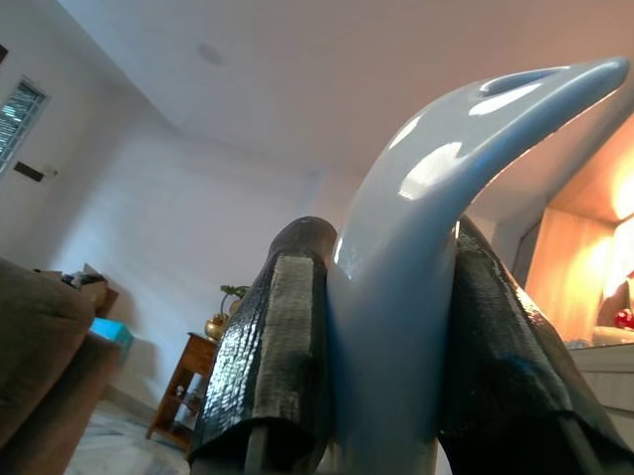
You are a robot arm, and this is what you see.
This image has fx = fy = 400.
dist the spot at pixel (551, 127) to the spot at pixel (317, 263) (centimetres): 4
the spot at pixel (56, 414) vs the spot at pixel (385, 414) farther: spot at pixel (56, 414)
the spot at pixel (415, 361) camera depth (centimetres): 6
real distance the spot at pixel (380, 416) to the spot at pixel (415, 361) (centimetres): 1
